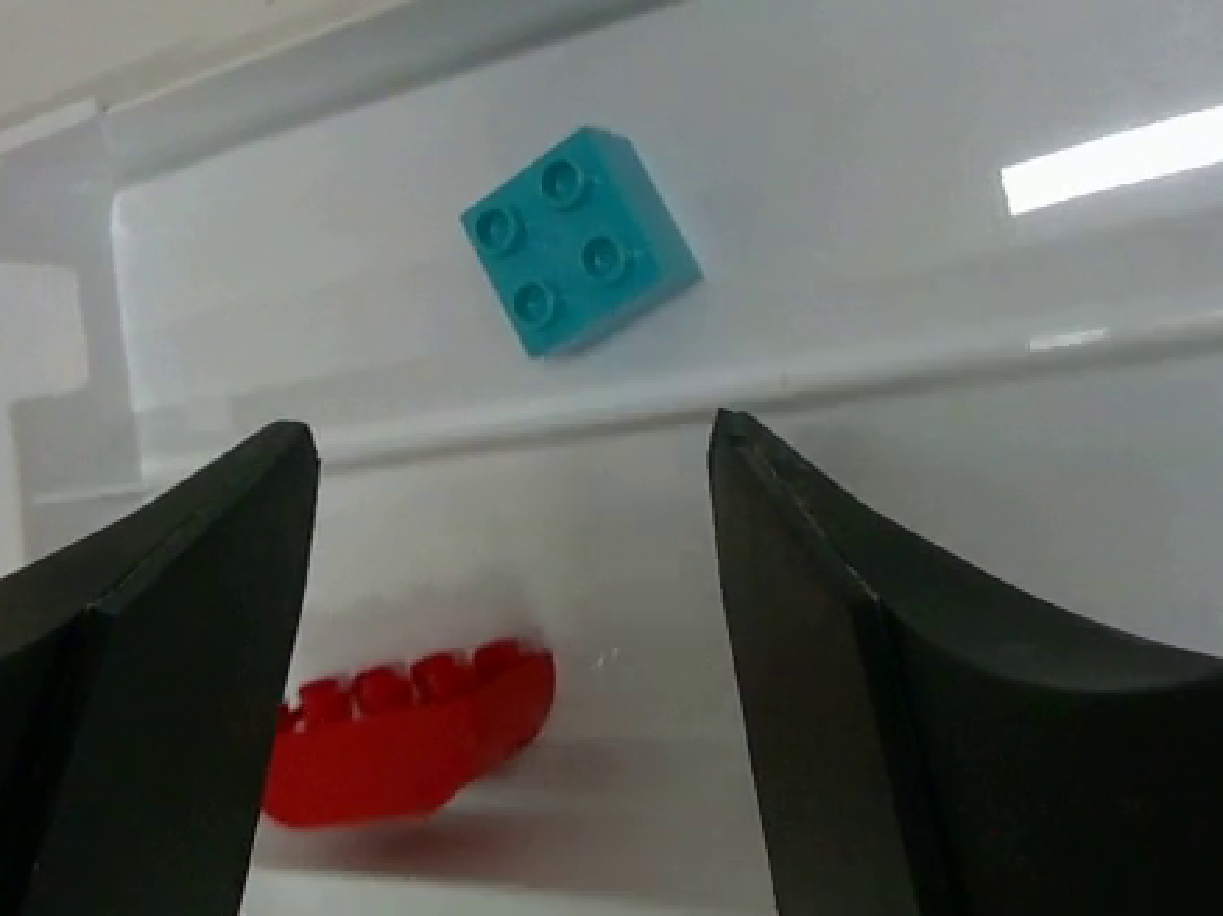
Q: The white tray seen at (987, 93) needs to end up where the small teal square seen at (579, 241) is; how far left/right, up/down and forward/back should it go by the camera's axes?
(A) 6.8 centimetres to the left, 2.4 centimetres down and 1.3 centimetres forward
(B) 6.8 centimetres to the right, 2.4 centimetres down and 1.3 centimetres forward
(C) 6.8 centimetres to the right, 2.4 centimetres up and 1.3 centimetres forward
(D) 6.8 centimetres to the left, 2.4 centimetres up and 1.3 centimetres forward
A: A
Q: Is the small teal square too wide to be grasped by fingers that can open only to 2 centimetres?
(A) Yes
(B) No
A: A
